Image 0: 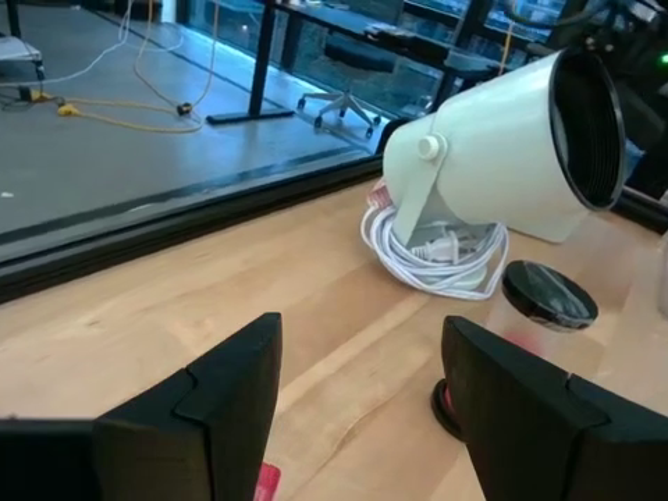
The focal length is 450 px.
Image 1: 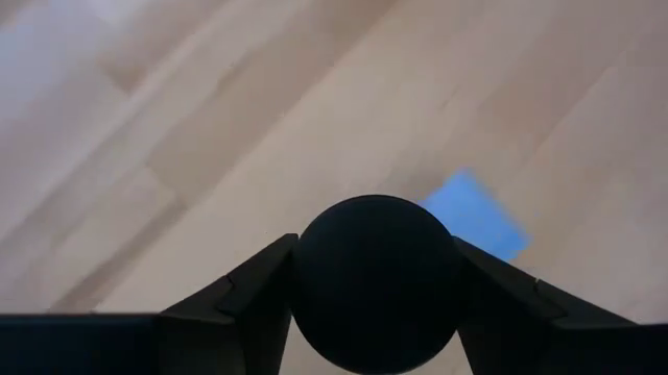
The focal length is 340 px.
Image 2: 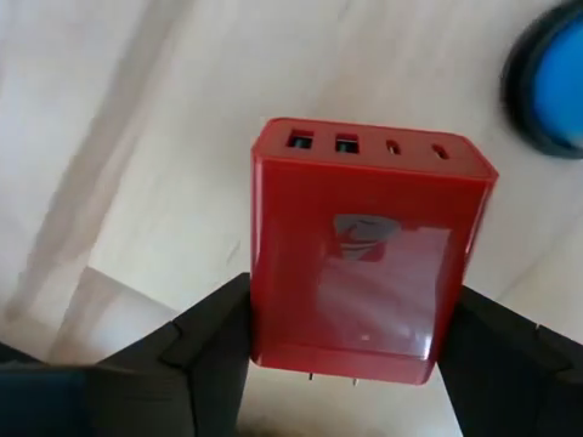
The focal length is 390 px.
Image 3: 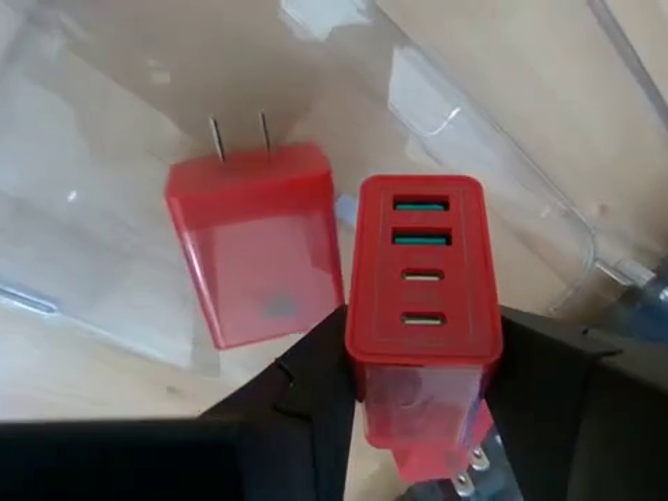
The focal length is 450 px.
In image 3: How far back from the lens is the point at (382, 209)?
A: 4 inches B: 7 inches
A: 4 inches

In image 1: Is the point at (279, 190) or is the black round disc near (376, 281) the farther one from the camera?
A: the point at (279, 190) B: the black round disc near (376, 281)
A: the point at (279, 190)

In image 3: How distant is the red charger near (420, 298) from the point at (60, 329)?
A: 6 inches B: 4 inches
A: 6 inches

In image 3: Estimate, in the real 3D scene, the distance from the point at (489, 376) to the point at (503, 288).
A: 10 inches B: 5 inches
B: 5 inches

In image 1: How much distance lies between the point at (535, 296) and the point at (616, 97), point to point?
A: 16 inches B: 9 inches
B: 9 inches

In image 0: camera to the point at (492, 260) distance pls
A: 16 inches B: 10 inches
A: 16 inches

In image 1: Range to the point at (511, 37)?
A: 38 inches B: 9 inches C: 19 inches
B: 9 inches

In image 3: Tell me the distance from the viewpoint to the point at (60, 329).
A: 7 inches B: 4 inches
A: 7 inches

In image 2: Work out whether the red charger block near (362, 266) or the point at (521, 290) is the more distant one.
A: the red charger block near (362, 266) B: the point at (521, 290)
B: the point at (521, 290)

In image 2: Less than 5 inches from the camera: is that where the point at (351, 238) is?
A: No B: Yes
B: Yes

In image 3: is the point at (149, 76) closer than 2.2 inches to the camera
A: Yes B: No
B: No

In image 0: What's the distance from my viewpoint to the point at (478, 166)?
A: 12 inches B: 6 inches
A: 12 inches

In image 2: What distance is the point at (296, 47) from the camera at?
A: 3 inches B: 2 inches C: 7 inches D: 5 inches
D: 5 inches

